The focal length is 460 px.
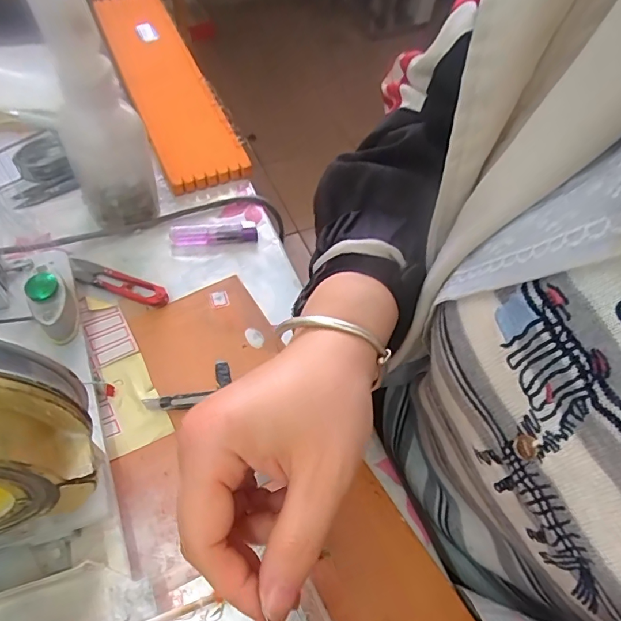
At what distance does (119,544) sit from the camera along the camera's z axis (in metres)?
0.245

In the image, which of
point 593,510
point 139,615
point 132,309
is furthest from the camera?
point 132,309

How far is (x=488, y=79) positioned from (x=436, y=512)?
10.20 inches

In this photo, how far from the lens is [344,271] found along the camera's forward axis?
24.4 cm

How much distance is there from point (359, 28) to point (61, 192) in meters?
1.703

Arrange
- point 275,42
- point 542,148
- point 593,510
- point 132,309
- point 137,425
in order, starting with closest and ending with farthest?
point 593,510 → point 542,148 → point 137,425 → point 132,309 → point 275,42

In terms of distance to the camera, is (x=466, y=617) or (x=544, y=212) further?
(x=466, y=617)

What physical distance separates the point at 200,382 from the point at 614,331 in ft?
0.828

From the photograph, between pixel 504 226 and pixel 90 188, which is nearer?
pixel 504 226

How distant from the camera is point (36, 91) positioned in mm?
504

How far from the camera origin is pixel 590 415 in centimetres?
17.3

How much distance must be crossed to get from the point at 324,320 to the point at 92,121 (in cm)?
26.1

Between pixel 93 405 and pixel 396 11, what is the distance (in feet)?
6.569

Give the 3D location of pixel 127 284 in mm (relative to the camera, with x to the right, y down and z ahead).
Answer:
(-158, -18, 382)

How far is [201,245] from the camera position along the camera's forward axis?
16.47 inches

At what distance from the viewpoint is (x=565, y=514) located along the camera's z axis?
17.7cm

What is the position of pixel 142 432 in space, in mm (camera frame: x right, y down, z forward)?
(-123, 90, 308)

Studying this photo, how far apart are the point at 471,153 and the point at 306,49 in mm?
1742

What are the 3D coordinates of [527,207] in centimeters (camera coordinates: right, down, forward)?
(8.1, -3.5, 19.8)

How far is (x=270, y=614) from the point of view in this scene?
15.0 cm

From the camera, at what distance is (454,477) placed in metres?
0.284

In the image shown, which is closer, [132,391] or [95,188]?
[132,391]

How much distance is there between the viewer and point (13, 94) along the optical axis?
1.596 ft
